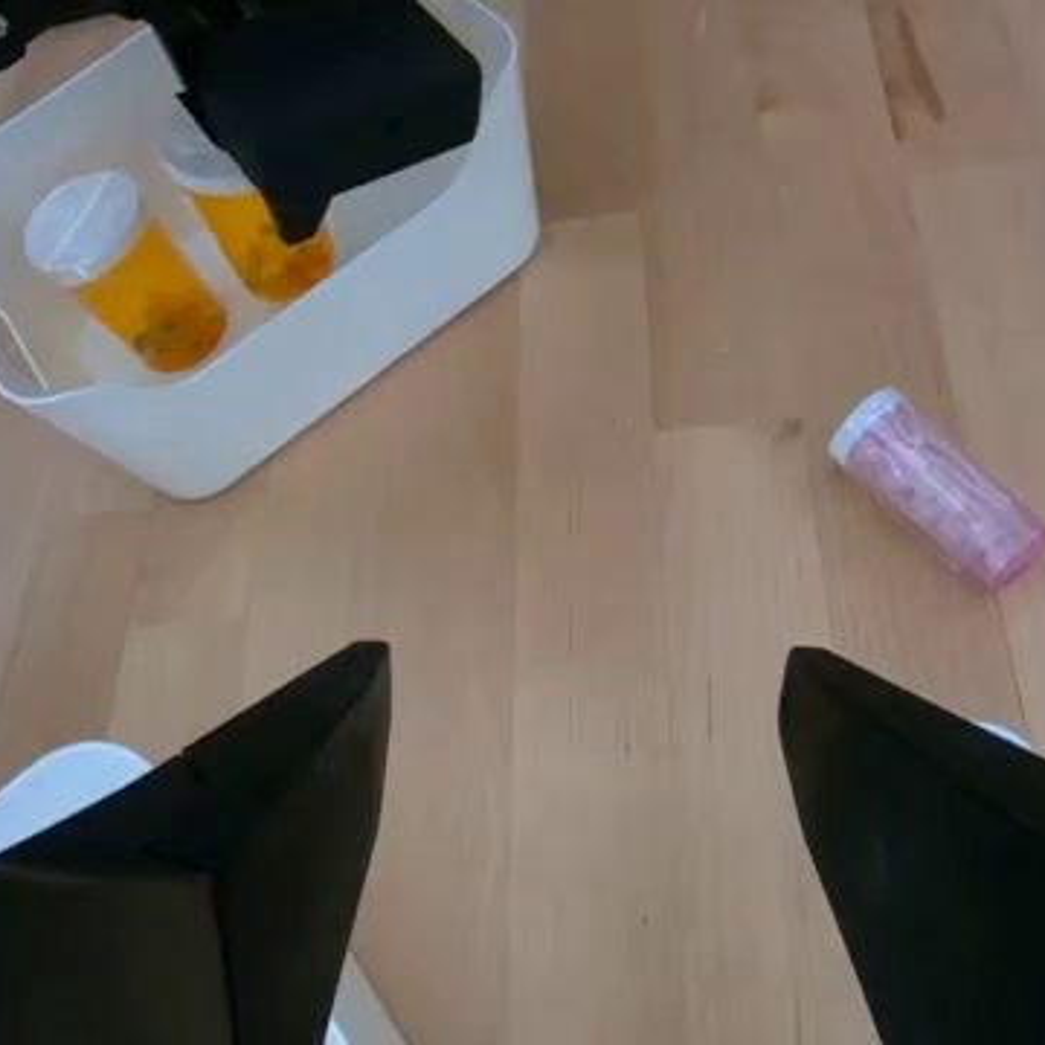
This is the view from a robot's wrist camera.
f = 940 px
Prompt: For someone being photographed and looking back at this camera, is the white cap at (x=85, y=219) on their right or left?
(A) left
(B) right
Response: (B) right

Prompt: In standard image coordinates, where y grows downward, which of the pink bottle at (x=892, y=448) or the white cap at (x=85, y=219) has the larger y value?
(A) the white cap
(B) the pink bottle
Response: (B) the pink bottle

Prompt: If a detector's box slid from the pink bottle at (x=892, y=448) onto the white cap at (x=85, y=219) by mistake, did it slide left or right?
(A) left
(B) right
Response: (A) left

